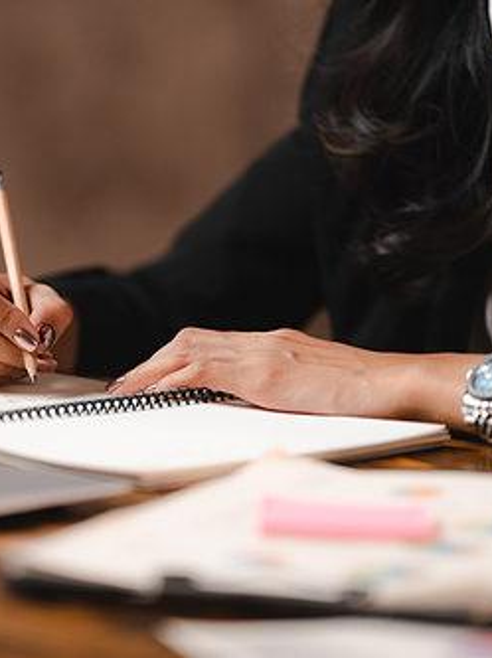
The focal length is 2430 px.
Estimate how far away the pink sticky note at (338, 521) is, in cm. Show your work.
Endpoints: (261, 515), (437, 526)
Real size ≈ 9.2 cm
Size in the image = √((437 - 261)² + (526 - 515)²) = 176 px
Distance from the camera = focal length × real size / size in the image = 2430 × 9.2 / 176 = 127.0 cm
